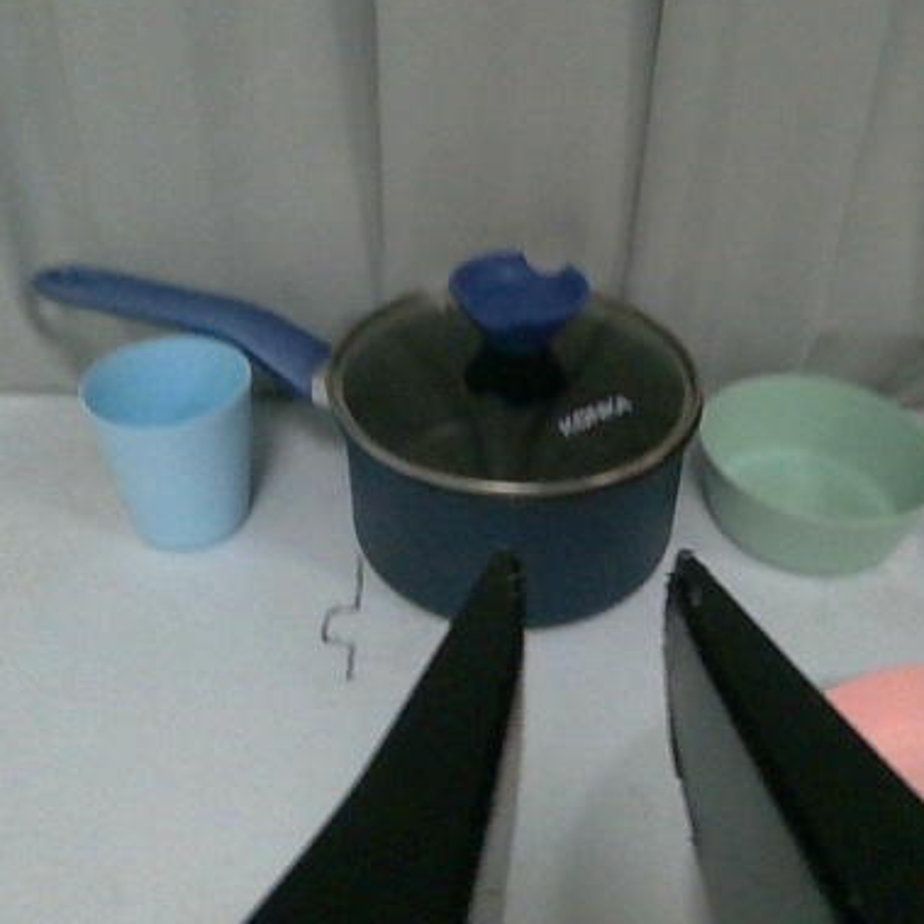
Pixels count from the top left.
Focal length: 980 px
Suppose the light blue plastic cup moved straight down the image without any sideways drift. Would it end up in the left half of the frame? yes
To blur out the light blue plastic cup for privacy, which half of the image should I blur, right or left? left
